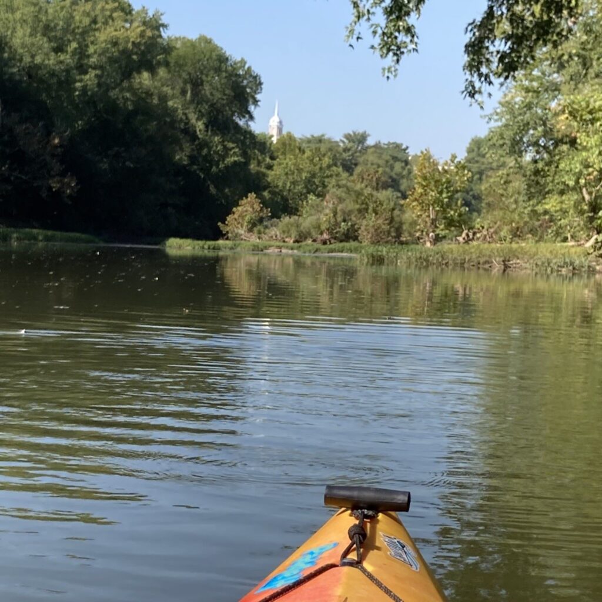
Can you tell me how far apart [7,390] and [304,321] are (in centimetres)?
796

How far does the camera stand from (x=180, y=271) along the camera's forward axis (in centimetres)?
2967

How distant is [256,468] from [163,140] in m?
59.2

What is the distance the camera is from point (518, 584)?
494cm

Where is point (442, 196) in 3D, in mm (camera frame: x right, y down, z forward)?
(8747, -6492, 58219)

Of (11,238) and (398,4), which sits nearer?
(398,4)

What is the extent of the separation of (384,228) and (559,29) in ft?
154

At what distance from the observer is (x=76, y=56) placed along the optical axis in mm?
56125

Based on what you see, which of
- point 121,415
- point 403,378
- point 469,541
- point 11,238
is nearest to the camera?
point 469,541

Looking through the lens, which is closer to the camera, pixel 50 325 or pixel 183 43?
pixel 50 325

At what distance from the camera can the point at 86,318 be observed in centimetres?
1548

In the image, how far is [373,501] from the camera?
4344 mm

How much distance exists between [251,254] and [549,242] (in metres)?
16.1

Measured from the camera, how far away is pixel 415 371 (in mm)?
11734

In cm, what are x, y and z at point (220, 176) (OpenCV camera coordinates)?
(-581, -901, 6819)

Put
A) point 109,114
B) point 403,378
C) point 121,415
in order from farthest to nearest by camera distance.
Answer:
point 109,114 → point 403,378 → point 121,415

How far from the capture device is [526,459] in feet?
24.8

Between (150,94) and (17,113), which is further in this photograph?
(150,94)

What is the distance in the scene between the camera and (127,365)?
435 inches

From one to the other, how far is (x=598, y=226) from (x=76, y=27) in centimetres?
4448

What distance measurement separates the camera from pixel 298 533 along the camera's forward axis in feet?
18.0

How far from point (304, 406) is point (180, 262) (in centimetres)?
2800

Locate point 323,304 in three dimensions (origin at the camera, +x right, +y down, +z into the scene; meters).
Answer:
(0.47, 0.08, 20.23)
